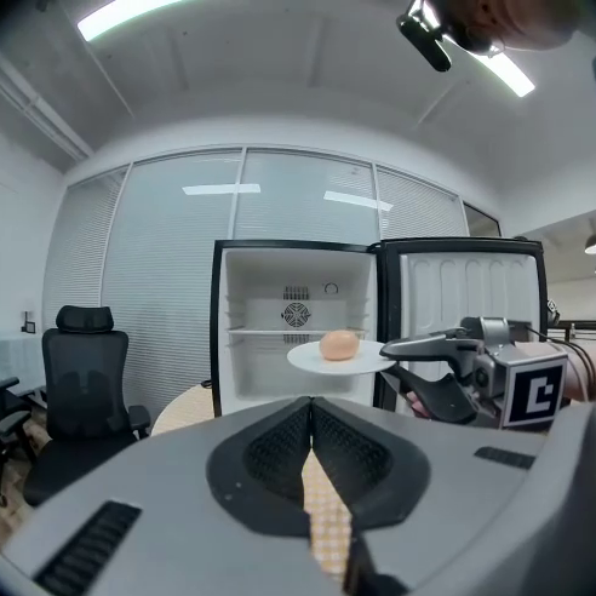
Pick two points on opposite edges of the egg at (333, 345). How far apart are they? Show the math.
Physical size ~ 4.9 cm
Edge pixels: (320, 345), (357, 345)
Size in the image = 357 - 320 = 37 px
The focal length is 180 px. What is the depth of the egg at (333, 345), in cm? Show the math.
Distance from the camera = focal length * physical size / size in the image = 180 * 4.9 / 37 = 23.8 cm
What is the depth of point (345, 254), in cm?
43.5
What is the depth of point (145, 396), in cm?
103.2
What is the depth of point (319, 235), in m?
1.240
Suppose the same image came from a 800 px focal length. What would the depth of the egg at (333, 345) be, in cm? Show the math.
Distance from the camera = focal length * physical size / size in the image = 800 * 4.9 / 37 = 105.9 cm
